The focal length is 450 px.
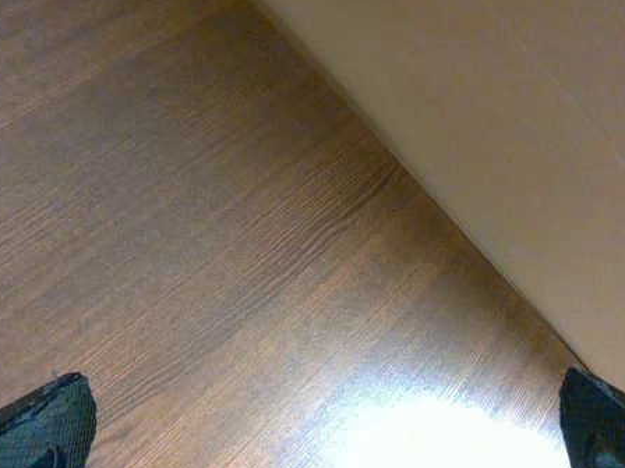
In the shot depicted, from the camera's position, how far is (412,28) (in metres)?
0.433

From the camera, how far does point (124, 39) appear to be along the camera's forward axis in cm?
47.1

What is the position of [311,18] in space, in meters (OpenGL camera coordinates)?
(-0.001, 0.248, -0.519)

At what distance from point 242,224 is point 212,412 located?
0.571 ft

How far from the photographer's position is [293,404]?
0.408 metres

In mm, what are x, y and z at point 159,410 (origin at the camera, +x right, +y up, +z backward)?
(-128, -147, -376)

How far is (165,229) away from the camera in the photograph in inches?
16.64

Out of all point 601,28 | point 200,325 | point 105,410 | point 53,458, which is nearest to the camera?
point 53,458

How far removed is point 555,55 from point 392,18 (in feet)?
0.527

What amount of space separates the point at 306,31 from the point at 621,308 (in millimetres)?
448

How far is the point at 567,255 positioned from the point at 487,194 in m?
0.098

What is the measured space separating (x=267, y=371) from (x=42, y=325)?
0.193 metres

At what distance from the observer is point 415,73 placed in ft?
1.503

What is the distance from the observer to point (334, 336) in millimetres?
439

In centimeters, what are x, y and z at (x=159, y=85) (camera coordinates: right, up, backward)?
(-15.8, 15.4, -46.7)

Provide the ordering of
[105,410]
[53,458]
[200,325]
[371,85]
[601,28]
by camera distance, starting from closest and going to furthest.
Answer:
[53,458], [601,28], [105,410], [200,325], [371,85]

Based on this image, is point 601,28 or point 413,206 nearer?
point 601,28

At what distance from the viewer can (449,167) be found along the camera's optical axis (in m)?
0.495

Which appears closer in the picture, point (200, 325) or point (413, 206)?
point (200, 325)

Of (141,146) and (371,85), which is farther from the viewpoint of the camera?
(371,85)

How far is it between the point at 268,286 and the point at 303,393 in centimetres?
10.4

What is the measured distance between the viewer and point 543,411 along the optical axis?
0.484 meters

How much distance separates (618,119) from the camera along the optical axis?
1.129 ft
